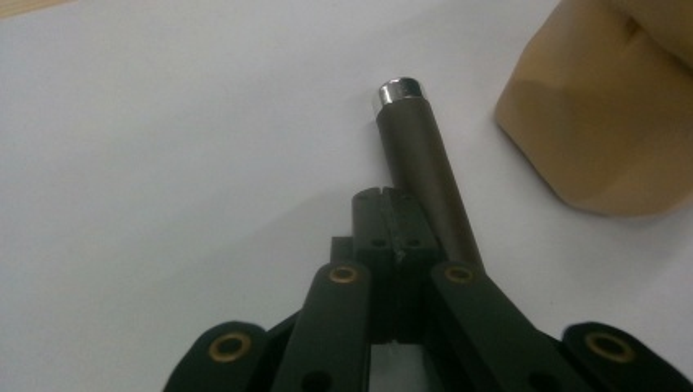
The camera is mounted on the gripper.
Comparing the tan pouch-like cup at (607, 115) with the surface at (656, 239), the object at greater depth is the surface at (656, 239).
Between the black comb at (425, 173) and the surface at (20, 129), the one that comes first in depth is the black comb at (425, 173).
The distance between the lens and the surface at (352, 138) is 13.0 cm.
